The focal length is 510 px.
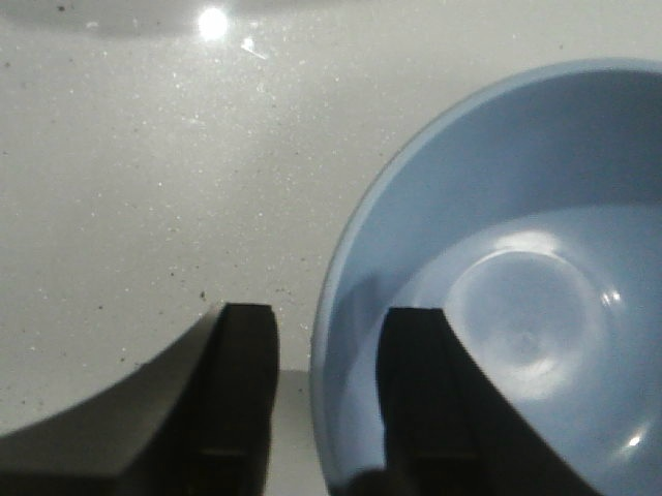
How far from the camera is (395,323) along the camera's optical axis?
107 millimetres

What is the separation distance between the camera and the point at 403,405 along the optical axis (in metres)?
0.082

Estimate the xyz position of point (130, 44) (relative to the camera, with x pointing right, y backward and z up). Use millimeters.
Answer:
(-66, -167, 59)

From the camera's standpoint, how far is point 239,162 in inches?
6.50

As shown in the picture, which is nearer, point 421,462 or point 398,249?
point 421,462

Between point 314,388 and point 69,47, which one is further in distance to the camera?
point 69,47

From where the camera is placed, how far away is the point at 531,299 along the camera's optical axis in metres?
0.165

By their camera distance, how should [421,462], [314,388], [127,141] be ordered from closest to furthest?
[421,462]
[314,388]
[127,141]

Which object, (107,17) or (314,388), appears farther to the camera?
(107,17)

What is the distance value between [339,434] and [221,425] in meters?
0.046

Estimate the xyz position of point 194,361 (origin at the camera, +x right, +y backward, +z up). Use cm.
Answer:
(-2.3, -8.7, -2.3)

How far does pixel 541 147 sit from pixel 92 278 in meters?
0.139

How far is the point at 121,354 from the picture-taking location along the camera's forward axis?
15.8cm

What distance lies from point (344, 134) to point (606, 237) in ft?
0.289

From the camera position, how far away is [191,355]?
0.089 metres

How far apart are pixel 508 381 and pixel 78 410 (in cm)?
13.1

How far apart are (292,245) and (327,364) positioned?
0.061 meters

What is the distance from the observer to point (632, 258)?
0.158 meters

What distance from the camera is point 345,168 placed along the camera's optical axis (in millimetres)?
166

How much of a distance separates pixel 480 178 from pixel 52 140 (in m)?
0.133

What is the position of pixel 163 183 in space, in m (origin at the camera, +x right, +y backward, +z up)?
(-0.054, -0.164, 0.013)

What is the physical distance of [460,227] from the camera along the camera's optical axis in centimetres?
15.8

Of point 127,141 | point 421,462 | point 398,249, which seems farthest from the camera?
point 127,141
